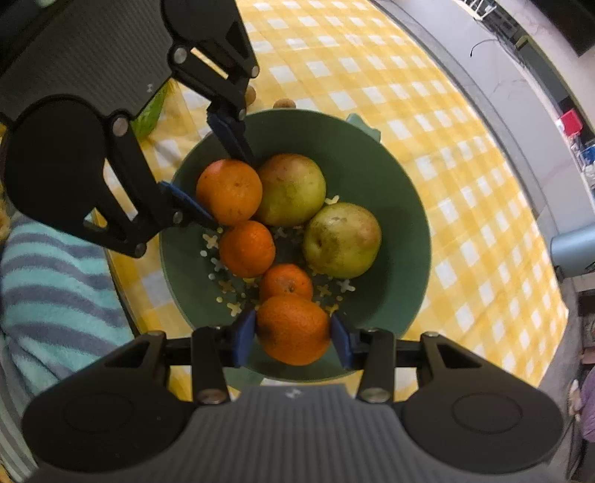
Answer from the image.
The vector from the green cucumber seen at (148,115) to the spot at pixel (520,174) has a length of 1559 millimetres.
For the green cucumber seen at (148,115) versus the spot at pixel (453,91), closer to the camera is the green cucumber seen at (148,115).
Measured from the camera, the closer of the spot at pixel (439,463) and the spot at pixel (140,41) is the spot at pixel (439,463).
In camera coordinates, the spot at pixel (302,133) has a depth of 213 millimetres.
The spot at pixel (520,174) sits 1043 millimetres from the camera.
Ranking the spot at pixel (469,83) and the spot at pixel (415,243) by depth, the farther comes out as the spot at pixel (469,83).
The vector from the spot at pixel (469,83) to the spot at pixel (302,133) has a length of 1554 millimetres.
